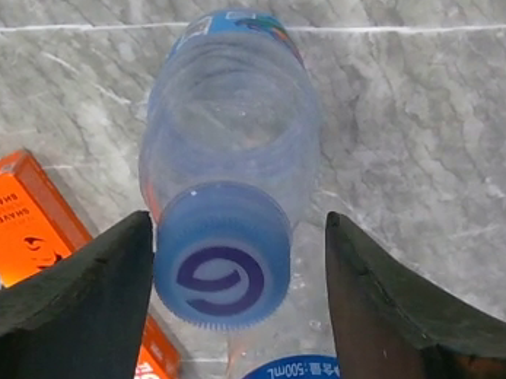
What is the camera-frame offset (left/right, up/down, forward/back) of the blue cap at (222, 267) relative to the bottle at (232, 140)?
Left 0.1 cm, down 2.9 cm, back 3.9 cm.
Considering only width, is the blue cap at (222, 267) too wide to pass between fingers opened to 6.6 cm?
No.
